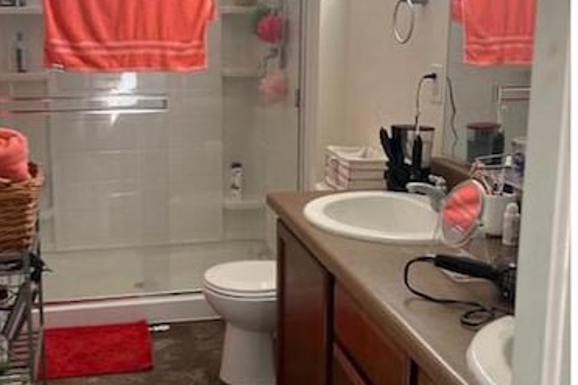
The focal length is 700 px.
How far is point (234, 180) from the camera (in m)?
3.76
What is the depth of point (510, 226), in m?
1.72
